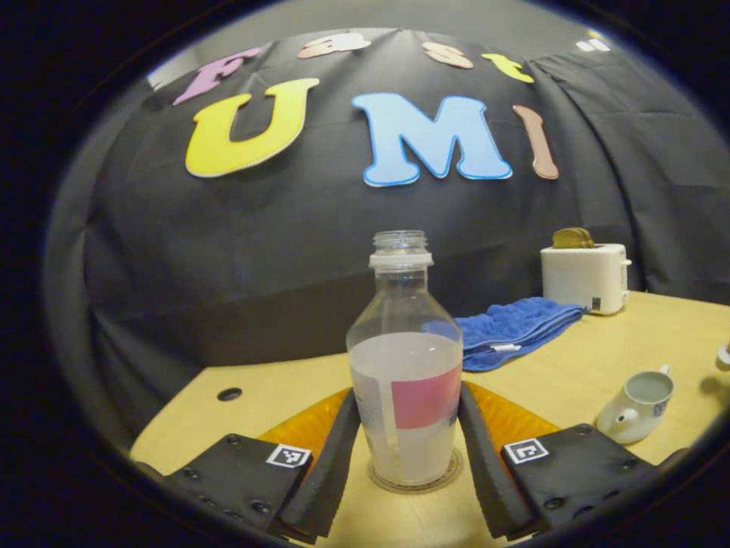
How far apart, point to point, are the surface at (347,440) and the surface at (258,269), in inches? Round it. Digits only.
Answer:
19
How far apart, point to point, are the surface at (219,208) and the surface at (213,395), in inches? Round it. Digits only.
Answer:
18
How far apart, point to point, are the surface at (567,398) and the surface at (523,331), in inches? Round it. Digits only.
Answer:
8
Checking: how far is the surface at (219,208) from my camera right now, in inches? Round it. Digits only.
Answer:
19
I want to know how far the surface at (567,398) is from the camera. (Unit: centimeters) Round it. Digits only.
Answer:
18
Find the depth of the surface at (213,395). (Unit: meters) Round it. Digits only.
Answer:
0.36
